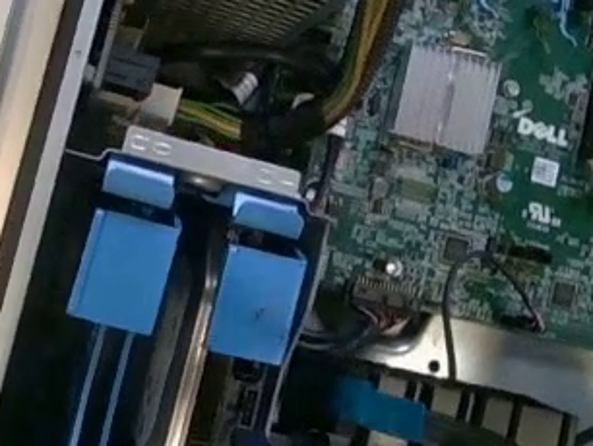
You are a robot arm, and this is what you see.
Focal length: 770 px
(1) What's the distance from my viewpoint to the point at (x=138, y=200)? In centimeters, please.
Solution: Roughly 17.5cm.
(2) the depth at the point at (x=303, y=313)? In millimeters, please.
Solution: Roughly 191mm.
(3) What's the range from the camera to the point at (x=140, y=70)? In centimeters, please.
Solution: Roughly 19.1cm.
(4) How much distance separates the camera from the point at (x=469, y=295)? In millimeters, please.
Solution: Roughly 354mm.
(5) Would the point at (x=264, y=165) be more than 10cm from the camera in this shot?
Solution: Yes.
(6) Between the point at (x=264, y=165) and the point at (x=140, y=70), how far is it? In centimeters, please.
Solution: Roughly 4.1cm.
